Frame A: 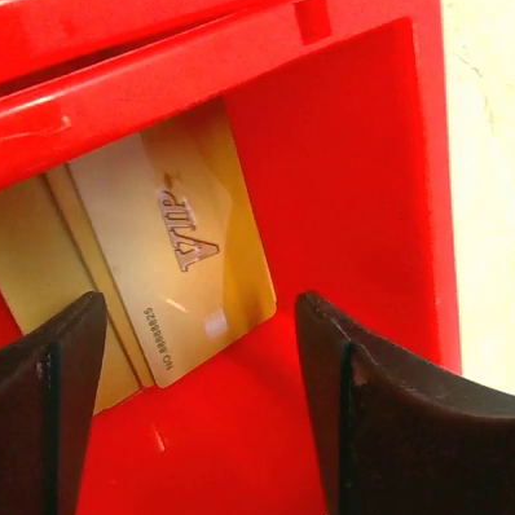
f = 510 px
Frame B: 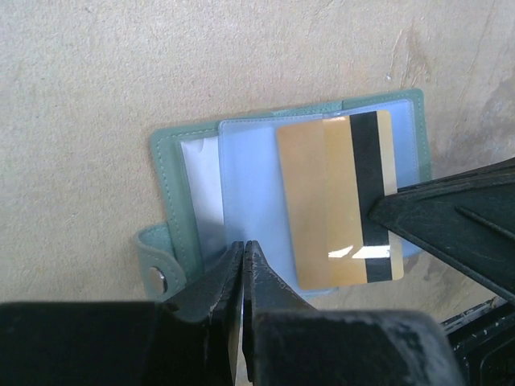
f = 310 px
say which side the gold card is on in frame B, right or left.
right
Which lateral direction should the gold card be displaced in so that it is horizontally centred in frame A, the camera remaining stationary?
right
